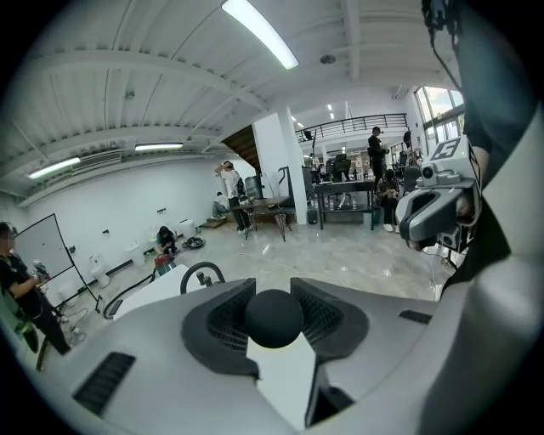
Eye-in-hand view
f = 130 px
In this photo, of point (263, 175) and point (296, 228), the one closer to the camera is point (296, 228).
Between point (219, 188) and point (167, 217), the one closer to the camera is point (167, 217).
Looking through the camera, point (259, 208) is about 4.01m away.
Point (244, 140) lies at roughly 3.83m from the camera.
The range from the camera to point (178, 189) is 3.82m.
